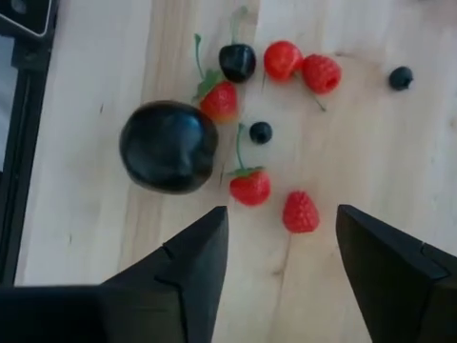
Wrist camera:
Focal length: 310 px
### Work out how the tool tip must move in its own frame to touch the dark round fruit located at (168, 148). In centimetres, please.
left: 6.0 centimeters, then up: 0.8 centimeters, then forward: 6.6 centimeters

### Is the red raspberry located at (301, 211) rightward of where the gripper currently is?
yes

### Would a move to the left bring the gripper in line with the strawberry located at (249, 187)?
yes

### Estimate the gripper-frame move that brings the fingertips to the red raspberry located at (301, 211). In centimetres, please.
right: 1.5 centimeters, then down: 3.8 centimeters, then forward: 8.0 centimeters

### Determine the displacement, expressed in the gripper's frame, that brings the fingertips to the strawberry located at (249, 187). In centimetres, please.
left: 1.7 centimeters, then down: 2.4 centimeters, then forward: 8.6 centimeters

